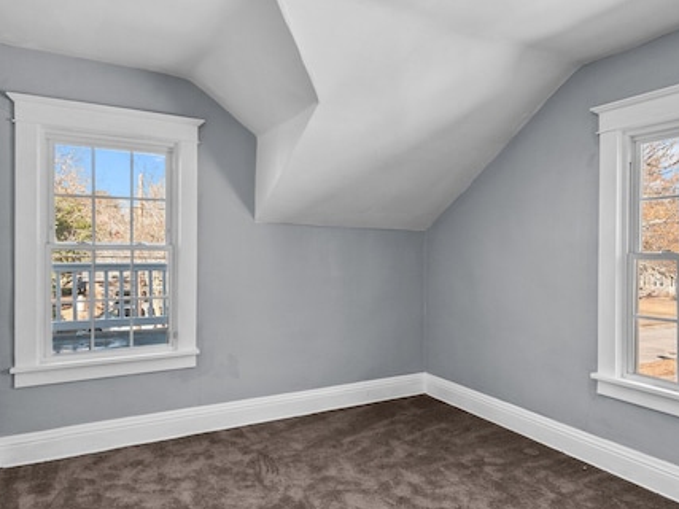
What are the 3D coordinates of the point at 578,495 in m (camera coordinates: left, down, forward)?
(-1.28, 1.29, 2.61)

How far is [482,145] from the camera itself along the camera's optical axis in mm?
3641

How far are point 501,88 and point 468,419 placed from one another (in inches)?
94.3

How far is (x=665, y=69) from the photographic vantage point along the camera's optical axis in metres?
2.74

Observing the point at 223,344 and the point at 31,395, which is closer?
the point at 31,395

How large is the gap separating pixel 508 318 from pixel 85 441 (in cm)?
300

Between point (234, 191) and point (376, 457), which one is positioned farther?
point (234, 191)

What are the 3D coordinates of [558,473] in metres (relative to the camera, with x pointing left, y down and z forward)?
(-1.29, 1.29, 2.87)

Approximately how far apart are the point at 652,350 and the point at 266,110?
277 cm

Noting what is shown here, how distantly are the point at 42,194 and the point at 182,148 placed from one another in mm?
907

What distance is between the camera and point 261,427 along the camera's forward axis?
143 inches

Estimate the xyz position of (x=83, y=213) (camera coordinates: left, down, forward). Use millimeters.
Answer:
(1693, -264, 3327)

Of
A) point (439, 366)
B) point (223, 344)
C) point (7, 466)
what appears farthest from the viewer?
point (439, 366)

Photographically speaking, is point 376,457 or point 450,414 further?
point 450,414

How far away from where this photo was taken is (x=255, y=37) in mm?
2723

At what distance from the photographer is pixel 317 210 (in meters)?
3.82

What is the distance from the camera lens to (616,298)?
9.66 ft

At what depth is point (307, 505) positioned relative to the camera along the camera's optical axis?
250 cm

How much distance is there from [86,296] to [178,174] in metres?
1.03

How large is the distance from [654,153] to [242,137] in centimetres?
265

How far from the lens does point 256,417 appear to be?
3.71m

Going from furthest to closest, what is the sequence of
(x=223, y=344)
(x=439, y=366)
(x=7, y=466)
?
(x=439, y=366) > (x=223, y=344) > (x=7, y=466)

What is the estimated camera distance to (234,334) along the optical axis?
12.0 feet
